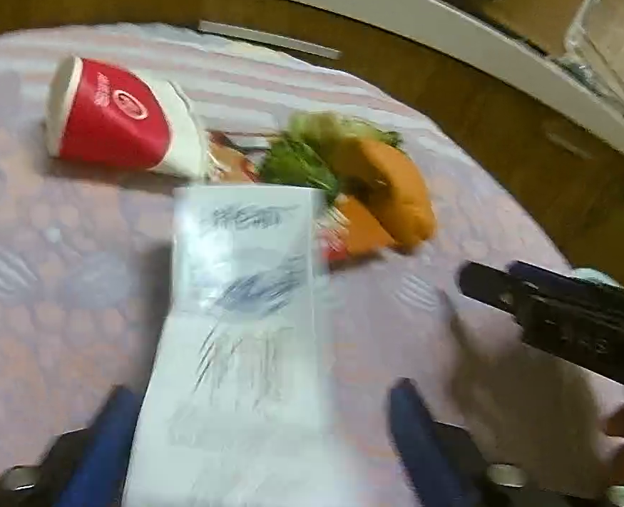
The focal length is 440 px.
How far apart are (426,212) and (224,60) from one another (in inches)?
8.35

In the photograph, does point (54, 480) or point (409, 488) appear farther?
point (409, 488)

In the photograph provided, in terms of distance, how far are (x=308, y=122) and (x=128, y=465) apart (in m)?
0.214

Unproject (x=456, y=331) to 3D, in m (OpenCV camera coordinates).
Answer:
(0.078, 0.041, 0.224)

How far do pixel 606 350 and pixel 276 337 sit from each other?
12.9 cm

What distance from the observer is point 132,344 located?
14.8 cm

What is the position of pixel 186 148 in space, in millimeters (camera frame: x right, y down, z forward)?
(-59, -51, 200)

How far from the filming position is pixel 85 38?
285 millimetres

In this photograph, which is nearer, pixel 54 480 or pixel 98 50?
pixel 54 480

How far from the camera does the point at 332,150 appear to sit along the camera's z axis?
0.247 meters

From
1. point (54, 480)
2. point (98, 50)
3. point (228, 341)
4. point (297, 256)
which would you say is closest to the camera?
point (54, 480)

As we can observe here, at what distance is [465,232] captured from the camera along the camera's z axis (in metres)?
0.291

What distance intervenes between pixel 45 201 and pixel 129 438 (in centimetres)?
13.0

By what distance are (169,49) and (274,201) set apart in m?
0.237

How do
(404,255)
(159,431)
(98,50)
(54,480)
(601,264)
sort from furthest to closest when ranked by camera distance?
1. (601,264)
2. (98,50)
3. (404,255)
4. (159,431)
5. (54,480)

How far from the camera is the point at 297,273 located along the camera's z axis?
0.147 meters

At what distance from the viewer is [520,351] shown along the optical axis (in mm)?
236

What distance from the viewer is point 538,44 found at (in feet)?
2.144

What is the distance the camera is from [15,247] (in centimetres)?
15.2

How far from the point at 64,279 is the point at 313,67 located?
318mm

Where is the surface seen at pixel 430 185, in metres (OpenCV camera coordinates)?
(0.088, -0.050, 0.315)

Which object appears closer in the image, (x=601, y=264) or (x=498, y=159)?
(x=498, y=159)

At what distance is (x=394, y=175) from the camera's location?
0.237 metres
